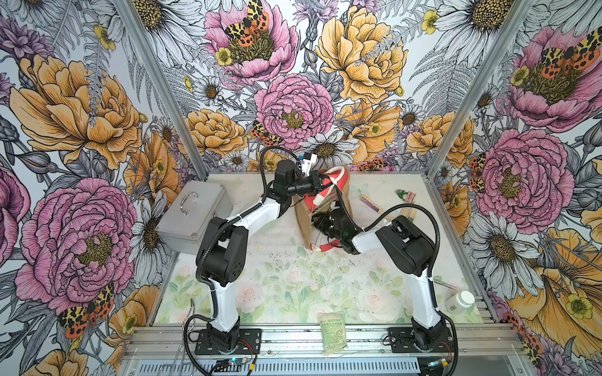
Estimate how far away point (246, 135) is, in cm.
109.9
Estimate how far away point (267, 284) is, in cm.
87.2
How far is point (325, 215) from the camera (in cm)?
92.7
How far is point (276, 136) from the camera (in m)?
1.109
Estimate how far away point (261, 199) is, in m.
0.665
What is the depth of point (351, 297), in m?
0.844
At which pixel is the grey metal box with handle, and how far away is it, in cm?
(202, 200), 92.5 cm
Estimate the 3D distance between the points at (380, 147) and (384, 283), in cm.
62.7
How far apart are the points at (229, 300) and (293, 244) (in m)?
0.402
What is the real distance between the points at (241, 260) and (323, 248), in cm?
46.1
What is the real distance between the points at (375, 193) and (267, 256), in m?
0.586
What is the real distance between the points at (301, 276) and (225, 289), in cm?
39.1
